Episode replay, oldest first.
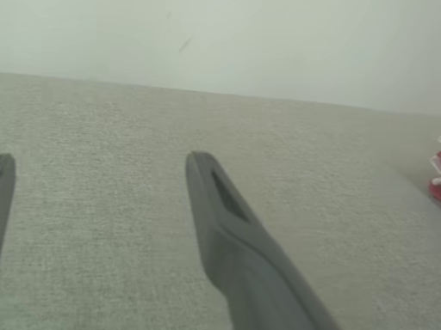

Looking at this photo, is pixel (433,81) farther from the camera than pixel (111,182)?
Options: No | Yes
Yes
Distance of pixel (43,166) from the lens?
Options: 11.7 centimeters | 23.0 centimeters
23.0 centimeters
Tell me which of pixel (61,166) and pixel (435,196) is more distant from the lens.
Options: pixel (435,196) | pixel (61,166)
pixel (435,196)
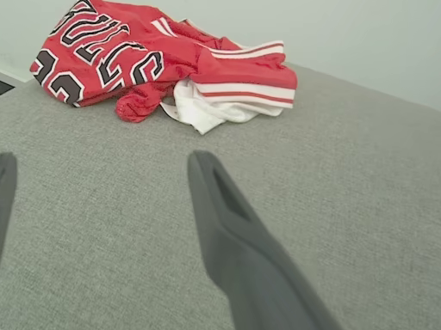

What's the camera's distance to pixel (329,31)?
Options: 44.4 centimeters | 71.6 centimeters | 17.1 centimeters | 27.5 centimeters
71.6 centimeters
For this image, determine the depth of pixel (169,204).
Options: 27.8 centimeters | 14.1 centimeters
27.8 centimeters
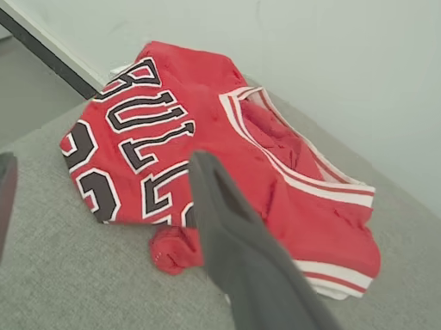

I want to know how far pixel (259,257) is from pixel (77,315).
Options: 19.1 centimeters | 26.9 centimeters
19.1 centimeters
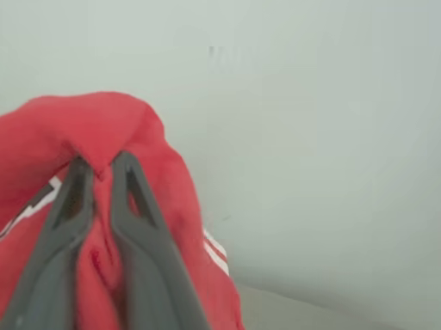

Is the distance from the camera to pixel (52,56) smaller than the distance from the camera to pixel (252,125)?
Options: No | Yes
Yes
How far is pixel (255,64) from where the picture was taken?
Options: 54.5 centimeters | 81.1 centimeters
54.5 centimeters
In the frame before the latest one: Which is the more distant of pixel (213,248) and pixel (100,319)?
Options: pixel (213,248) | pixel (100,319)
pixel (100,319)
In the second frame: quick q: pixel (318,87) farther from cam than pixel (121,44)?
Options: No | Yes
Yes
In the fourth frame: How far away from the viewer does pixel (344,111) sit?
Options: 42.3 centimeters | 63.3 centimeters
63.3 centimeters
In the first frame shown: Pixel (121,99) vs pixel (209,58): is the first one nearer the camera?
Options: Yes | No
Yes
